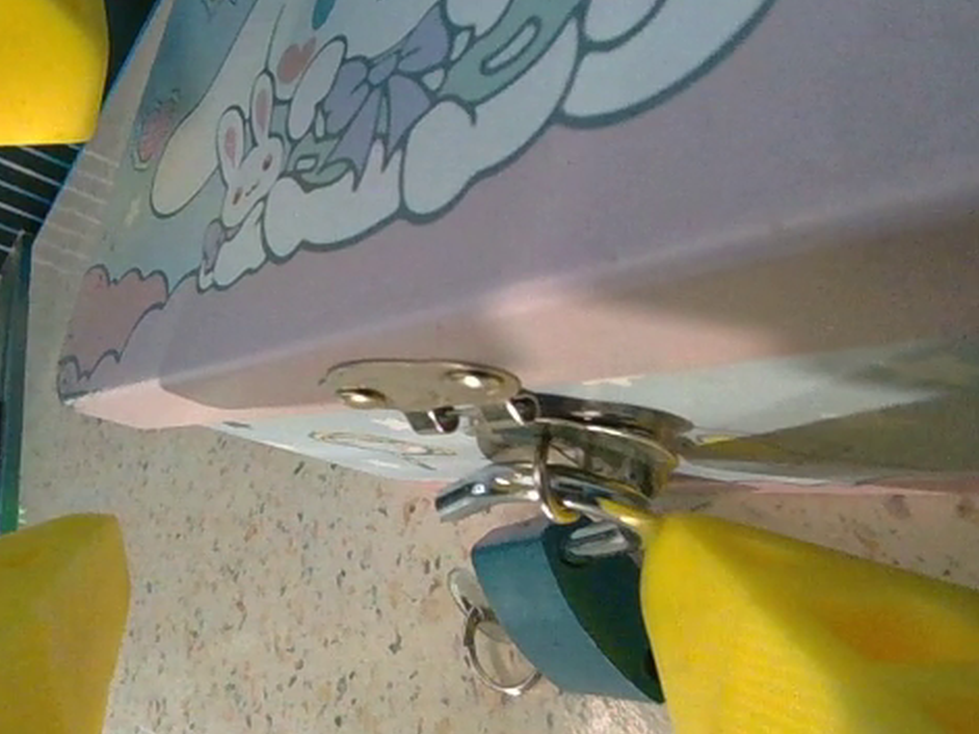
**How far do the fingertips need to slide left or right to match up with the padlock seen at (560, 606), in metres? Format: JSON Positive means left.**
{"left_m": -0.019}

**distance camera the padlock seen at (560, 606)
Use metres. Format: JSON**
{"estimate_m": 0.088}

